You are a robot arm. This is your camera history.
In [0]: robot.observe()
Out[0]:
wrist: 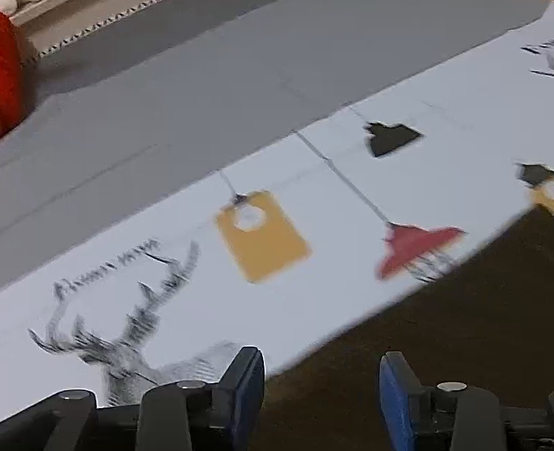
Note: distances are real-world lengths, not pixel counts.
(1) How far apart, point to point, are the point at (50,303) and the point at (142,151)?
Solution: approximately 254 millimeters
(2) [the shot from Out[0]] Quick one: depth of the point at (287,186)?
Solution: approximately 538 millimeters
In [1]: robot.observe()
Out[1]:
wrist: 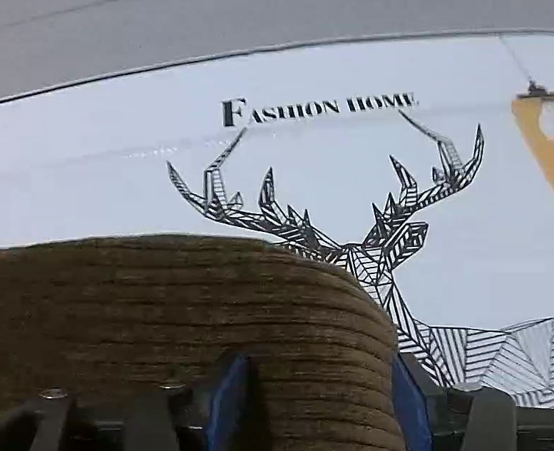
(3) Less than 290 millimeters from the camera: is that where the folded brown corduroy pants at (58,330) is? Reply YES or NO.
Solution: YES
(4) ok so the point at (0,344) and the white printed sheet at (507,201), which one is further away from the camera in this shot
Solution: the white printed sheet at (507,201)
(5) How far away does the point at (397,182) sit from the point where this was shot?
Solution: approximately 289 millimeters
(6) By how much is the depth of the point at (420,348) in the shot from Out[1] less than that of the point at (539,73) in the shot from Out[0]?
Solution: 324 millimeters
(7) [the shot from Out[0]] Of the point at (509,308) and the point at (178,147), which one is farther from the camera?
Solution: the point at (178,147)
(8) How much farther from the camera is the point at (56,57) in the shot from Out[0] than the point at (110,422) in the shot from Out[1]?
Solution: 1168 millimeters
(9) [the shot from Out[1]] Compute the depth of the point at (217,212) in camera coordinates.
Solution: approximately 288 millimeters
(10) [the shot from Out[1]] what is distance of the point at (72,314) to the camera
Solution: approximately 141 millimeters
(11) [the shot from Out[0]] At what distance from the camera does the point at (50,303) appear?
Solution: approximately 522 millimeters
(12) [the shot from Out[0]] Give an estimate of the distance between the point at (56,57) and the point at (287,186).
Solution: approximately 1011 millimeters
